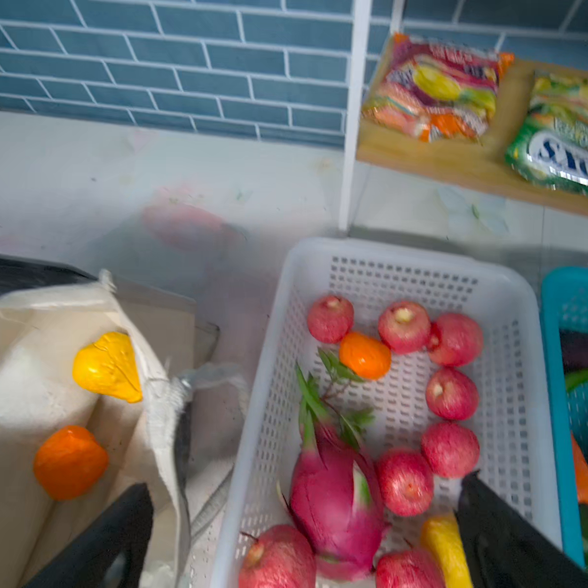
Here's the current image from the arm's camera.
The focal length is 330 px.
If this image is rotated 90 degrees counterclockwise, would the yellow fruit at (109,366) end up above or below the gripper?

below

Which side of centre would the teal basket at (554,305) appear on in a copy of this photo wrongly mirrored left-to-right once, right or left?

left

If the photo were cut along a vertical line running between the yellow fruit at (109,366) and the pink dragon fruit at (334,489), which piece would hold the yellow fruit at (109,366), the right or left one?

left

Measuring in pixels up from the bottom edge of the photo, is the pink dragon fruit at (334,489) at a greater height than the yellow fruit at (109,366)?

no

